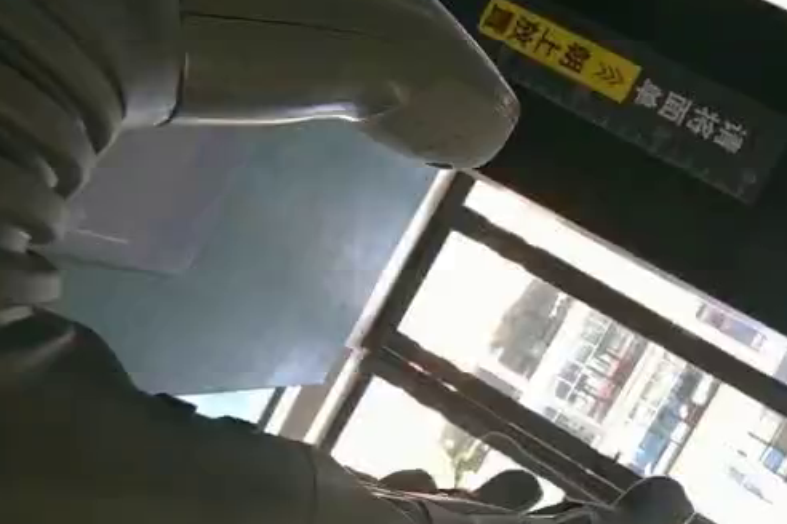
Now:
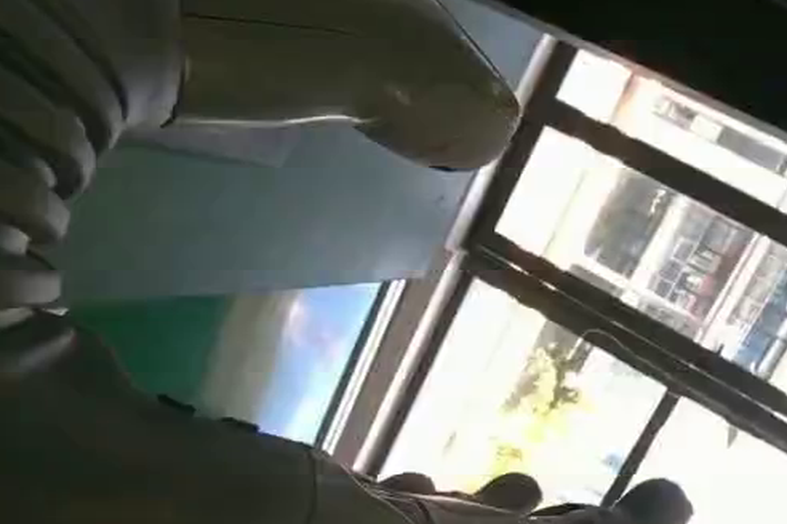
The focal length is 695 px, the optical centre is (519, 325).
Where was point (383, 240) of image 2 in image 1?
[287, 342]
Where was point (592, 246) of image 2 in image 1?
[495, 347]
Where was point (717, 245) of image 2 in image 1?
[615, 349]
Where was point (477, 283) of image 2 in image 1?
[376, 382]
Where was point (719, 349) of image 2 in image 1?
[615, 453]
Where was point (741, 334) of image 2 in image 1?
[637, 437]
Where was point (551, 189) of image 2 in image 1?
[457, 291]
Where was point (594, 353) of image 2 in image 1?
[492, 454]
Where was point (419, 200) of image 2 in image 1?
[325, 304]
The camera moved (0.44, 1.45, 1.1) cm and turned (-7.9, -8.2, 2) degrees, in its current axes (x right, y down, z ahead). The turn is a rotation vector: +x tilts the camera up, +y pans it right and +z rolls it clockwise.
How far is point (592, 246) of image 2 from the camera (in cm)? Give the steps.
Same point in image 1: (495, 347)
Lens distortion: small
Corrected for the turn = (495, 347) rotated by (7.9, 8.2, -2) degrees = (594, 250)
Parallax in y = 250 − 246 = 4 px, too small to triangulate
Depth ≈ 255.2 cm
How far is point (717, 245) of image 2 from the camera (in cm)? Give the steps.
Same point in image 1: (615, 349)
Lens distortion: small
Corrected for the turn = (615, 349) rotated by (7.9, 8.2, -2) degrees = (719, 247)
Parallax in x = 719 − 717 = 2 px, too small to triangulate
Depth ≈ 244.3 cm
